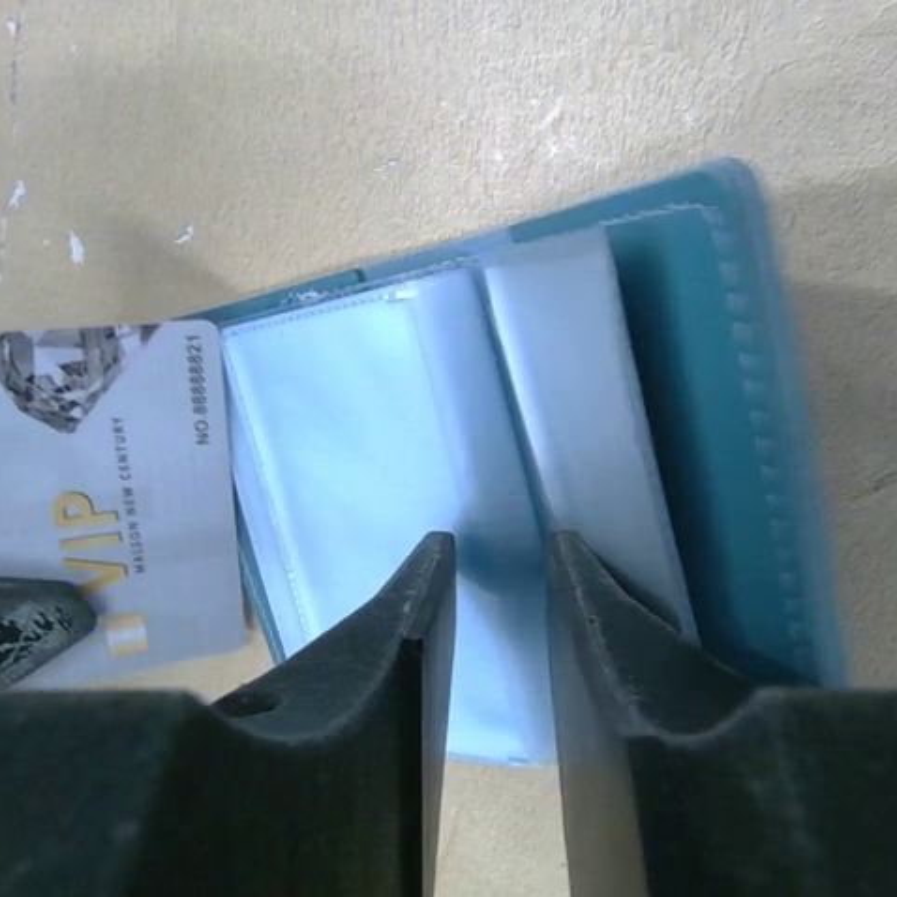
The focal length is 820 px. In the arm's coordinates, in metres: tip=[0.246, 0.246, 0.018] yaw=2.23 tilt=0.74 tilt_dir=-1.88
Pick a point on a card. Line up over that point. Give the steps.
Card: at (76, 413)
Spot straight below the gripper: (500, 547)
Offset right in the picture ≈ -0.085 m
Offset up in the picture ≈ 0.021 m
Picture right, in the arm's axes = (cos(yaw), sin(yaw)) = (cos(2.23), sin(2.23)) = (-0.612, 0.790)
Picture up, in the arm's axes = (-sin(yaw), cos(yaw)) = (-0.790, -0.612)
Move = offset right × picture right + offset up × picture up = -0.085 × (-0.612, 0.790) + 0.021 × (-0.790, -0.612) = (0.035, -0.080) m
Goal = tip + move = (0.246, 0.246) + (0.035, -0.080) = (0.281, 0.166) m
Length of the move = √(0.035² + (-0.080)²) = 0.087 m
Already lined up (within 0.02 m)? 0.087 ≥ 0.02, so no
